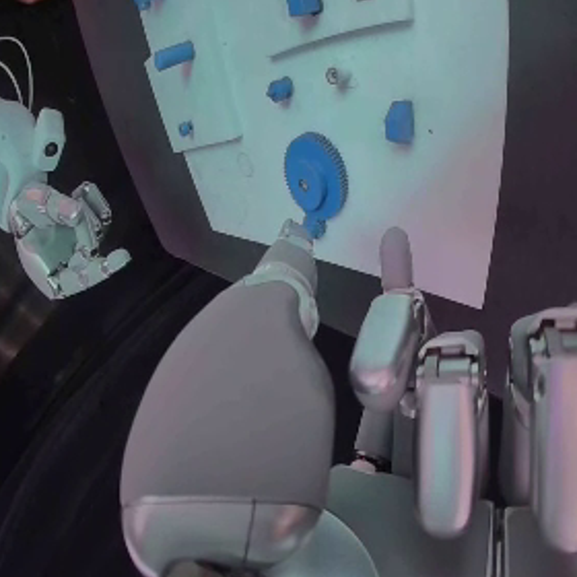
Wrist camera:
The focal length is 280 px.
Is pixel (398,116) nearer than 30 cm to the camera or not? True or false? true
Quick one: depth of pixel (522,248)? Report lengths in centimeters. 13.8 cm
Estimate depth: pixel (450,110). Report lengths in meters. 0.134 m
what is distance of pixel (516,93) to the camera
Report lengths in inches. 4.0 in
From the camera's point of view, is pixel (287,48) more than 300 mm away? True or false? false
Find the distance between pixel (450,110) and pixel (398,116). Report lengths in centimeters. 3.2 cm
